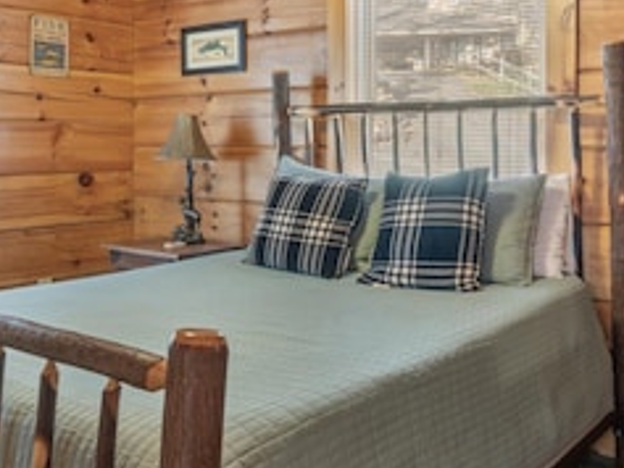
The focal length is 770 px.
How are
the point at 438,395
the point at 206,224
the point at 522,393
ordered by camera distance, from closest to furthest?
the point at 438,395 < the point at 522,393 < the point at 206,224

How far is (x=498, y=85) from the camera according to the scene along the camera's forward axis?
2.97 meters

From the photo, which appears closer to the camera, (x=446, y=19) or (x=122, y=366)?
(x=122, y=366)

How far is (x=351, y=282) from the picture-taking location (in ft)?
8.38

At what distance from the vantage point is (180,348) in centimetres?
103

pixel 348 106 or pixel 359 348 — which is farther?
pixel 348 106

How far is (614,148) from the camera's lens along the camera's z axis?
8.36ft

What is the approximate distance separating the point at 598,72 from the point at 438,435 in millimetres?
1623

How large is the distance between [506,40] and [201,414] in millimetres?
2323

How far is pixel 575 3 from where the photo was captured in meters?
2.71

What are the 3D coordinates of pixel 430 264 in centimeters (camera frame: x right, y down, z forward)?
(37, 9, 245)

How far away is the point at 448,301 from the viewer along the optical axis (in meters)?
2.28

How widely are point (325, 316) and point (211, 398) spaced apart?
3.39ft

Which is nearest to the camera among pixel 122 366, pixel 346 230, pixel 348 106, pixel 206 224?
pixel 122 366

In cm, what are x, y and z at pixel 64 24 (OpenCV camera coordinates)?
(-125, -106, 375)

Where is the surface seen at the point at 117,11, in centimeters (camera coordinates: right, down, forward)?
(-105, -120, 399)

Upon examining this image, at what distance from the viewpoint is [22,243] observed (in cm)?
367

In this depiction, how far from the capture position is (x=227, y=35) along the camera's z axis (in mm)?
3688

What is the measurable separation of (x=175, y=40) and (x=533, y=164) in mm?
1995

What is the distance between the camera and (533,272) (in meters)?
2.59

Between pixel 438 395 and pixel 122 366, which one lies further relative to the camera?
pixel 438 395

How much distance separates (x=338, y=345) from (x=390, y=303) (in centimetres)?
50

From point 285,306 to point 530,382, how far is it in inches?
26.7
